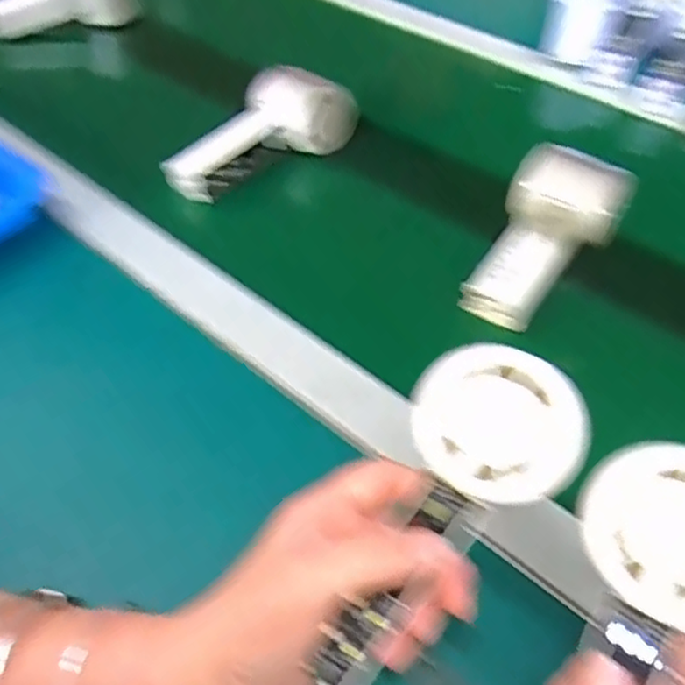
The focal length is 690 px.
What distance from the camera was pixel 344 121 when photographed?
59.0 cm

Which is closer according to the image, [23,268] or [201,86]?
[23,268]

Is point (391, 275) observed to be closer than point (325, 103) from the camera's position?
No

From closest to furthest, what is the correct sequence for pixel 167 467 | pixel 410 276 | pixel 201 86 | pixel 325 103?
pixel 325 103 → pixel 167 467 → pixel 410 276 → pixel 201 86

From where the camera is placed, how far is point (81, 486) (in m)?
0.592

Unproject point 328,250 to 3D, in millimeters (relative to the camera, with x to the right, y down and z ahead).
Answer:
(-14, -86, 644)

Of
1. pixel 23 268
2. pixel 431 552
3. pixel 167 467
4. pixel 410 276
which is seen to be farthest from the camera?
pixel 410 276

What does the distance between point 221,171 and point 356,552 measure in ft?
1.197

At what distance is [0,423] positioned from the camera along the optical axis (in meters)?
0.496

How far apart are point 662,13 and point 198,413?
1.888 feet

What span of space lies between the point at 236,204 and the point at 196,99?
2.339 feet

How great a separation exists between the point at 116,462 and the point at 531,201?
404 millimetres

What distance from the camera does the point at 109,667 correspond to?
256 mm

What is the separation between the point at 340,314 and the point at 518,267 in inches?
10.46

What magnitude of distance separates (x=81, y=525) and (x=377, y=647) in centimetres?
42.6

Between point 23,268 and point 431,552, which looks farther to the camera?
point 23,268

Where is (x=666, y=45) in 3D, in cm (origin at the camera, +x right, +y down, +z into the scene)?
(31.0, -28.5, 65.9)

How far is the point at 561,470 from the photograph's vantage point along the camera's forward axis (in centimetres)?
25.2

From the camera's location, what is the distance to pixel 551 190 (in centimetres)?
49.7

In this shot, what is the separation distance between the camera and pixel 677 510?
240 millimetres

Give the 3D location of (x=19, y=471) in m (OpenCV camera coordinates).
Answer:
(-0.254, 0.102, 0.542)

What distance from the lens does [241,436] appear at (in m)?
0.678

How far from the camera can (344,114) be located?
58.3cm
